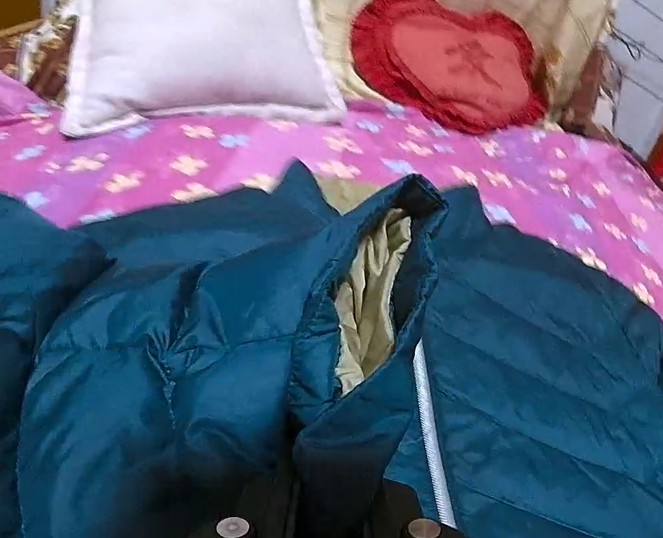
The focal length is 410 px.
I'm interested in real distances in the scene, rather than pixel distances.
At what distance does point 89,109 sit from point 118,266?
37.3 centimetres

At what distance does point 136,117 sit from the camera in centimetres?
49.4

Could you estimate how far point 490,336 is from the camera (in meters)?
0.266

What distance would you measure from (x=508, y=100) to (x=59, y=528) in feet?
3.059

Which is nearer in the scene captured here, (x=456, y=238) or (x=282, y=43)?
(x=456, y=238)

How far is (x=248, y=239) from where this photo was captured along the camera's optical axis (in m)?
0.275

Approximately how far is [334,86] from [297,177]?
1.162 ft

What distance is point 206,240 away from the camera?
26.8cm

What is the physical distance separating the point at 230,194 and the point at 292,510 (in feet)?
0.886

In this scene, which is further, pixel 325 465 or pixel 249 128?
pixel 249 128

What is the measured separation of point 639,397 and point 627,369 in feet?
0.090

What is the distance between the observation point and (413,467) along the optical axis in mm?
191

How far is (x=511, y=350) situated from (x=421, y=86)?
25.38 inches

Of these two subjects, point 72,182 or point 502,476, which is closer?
point 502,476

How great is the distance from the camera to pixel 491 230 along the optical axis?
0.342 metres

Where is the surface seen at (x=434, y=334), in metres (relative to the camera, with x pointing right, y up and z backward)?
(0.067, -0.042, -0.260)

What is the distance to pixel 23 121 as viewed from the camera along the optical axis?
49.7 centimetres

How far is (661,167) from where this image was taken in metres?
0.955

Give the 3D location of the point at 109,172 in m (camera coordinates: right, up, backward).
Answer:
(-0.233, 0.112, -0.390)

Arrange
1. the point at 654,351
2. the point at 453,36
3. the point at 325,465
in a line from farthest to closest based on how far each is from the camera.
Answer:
the point at 453,36
the point at 654,351
the point at 325,465

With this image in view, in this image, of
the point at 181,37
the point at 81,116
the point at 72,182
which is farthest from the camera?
the point at 181,37

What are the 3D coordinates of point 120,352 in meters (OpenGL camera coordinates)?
(-0.094, -0.034, -0.163)

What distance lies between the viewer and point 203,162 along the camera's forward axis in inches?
16.64
